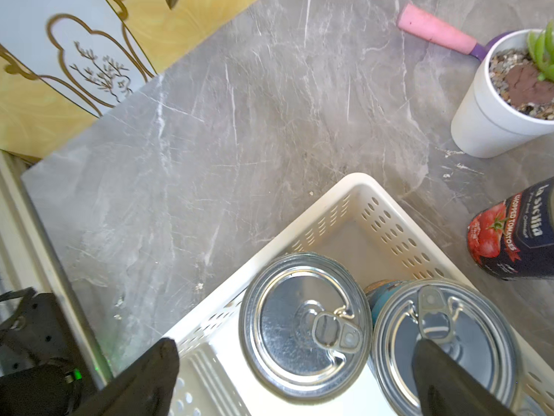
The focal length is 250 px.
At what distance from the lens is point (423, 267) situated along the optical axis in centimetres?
21.3

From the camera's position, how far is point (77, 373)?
0.268 m

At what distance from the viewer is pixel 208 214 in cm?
30.9

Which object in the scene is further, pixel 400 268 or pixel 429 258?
pixel 400 268

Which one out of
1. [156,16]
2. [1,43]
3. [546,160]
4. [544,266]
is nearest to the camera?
[544,266]

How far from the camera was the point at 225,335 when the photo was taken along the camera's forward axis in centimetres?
26.9

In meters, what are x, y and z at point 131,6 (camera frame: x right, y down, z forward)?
(-0.195, -0.253, 0.351)

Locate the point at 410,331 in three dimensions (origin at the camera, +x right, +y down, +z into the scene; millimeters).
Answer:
(84, 73, 154)

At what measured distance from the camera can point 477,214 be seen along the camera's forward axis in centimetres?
26.6

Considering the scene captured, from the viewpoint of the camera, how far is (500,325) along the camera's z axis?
0.145 m

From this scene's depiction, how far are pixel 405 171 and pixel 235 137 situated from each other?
0.702 feet

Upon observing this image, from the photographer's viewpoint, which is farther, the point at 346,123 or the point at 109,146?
the point at 109,146

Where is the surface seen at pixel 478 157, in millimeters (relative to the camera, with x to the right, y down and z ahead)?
(233, -55, 279)

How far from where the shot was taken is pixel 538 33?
8.47 inches

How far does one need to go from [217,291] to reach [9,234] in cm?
31.4

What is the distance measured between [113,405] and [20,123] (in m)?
0.447

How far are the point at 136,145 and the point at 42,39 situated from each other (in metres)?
0.148

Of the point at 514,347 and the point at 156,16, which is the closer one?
the point at 514,347

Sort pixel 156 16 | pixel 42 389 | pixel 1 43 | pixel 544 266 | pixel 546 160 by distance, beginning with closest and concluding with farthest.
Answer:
pixel 544 266, pixel 42 389, pixel 546 160, pixel 1 43, pixel 156 16

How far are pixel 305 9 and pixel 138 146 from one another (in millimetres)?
301

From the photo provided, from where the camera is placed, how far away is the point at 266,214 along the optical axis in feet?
0.982

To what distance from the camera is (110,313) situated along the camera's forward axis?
29.4cm

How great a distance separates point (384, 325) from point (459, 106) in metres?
0.285
